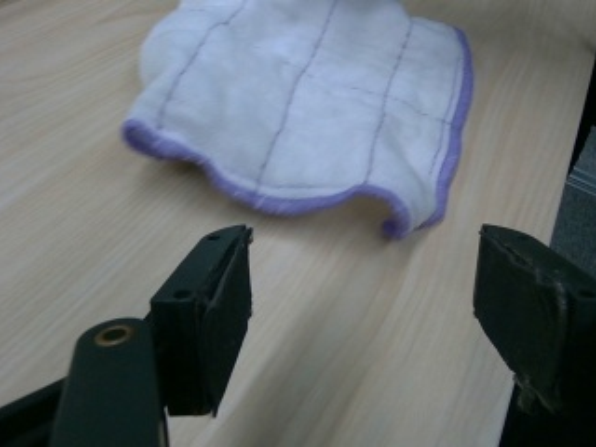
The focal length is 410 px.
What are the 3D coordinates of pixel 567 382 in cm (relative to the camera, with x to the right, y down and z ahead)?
(4.6, 2.7, 6.5)

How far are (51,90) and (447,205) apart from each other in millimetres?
192

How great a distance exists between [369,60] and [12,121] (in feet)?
0.57

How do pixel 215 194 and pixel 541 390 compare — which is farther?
pixel 215 194

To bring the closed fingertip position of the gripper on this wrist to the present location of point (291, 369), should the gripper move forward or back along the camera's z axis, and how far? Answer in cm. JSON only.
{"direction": "forward", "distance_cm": 1.9}

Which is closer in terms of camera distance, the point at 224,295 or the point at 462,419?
the point at 224,295

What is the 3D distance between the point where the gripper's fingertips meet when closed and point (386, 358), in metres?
0.05

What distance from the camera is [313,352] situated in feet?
0.44

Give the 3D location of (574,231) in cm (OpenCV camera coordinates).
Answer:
(76.1, 2.3, 104.6)

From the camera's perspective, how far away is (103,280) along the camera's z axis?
0.14 meters

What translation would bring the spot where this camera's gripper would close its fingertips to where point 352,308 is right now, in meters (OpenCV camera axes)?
(0.001, 0.023, 0.033)

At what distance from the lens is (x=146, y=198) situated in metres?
0.17

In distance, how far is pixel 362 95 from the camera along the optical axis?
0.20m

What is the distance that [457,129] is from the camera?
0.667 feet

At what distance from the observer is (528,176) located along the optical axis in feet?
0.63

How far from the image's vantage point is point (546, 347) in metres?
0.07

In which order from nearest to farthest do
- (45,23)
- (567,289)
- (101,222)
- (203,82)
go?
1. (567,289)
2. (101,222)
3. (203,82)
4. (45,23)

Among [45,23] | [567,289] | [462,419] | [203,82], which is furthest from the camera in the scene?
[45,23]

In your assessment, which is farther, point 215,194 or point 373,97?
point 373,97

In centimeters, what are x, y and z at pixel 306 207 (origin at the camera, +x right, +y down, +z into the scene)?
(0.4, -0.6, 16.1)

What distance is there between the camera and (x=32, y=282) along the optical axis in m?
0.14

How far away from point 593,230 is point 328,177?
3.926 feet

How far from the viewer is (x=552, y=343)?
6.6cm

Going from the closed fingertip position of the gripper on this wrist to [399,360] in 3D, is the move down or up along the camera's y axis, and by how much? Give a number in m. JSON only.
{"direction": "down", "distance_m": 0.039}

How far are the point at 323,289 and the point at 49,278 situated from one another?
3.69 inches

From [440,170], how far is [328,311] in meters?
0.09

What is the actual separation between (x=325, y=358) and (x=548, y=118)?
0.19 meters
